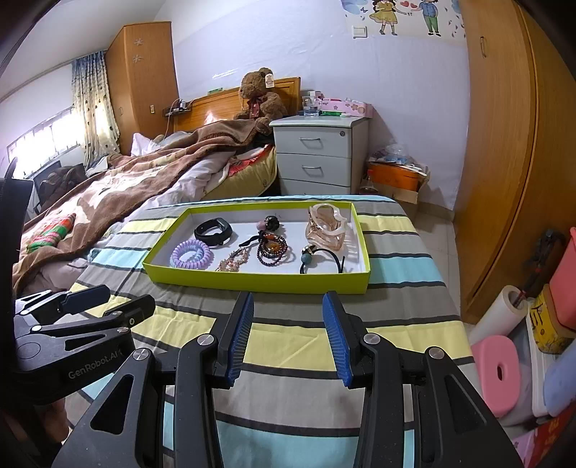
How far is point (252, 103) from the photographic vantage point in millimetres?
1119

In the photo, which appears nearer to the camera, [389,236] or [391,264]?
[391,264]

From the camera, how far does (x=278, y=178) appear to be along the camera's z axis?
1.16 m

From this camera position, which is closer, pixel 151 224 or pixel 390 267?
pixel 390 267

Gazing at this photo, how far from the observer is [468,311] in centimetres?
59.0

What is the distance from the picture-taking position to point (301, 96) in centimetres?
120.6

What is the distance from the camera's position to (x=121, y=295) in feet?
0.80

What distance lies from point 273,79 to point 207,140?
1.704 feet

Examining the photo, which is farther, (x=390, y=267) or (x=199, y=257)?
(x=199, y=257)

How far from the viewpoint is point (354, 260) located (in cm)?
26.7

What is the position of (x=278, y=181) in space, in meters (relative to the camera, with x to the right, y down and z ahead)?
(-0.045, -0.326, 1.176)

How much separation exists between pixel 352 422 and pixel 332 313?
112 mm

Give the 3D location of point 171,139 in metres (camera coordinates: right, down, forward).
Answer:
(-0.975, -0.870, 1.549)

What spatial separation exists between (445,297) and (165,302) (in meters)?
0.33

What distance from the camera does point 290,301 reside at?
8.99 inches

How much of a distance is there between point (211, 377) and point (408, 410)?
6.37 inches

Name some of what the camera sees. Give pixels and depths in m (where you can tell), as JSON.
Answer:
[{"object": "pink stool", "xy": [500, 374]}, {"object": "black wristband", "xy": [214, 229]}, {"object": "wooden wardrobe", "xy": [504, 162]}, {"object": "rhinestone clip", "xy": [232, 261], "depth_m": 0.279}, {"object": "lime-green tray", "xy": [251, 279], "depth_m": 0.226}, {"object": "dark bead bracelet", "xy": [272, 248]}]

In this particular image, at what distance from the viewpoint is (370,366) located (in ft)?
0.22
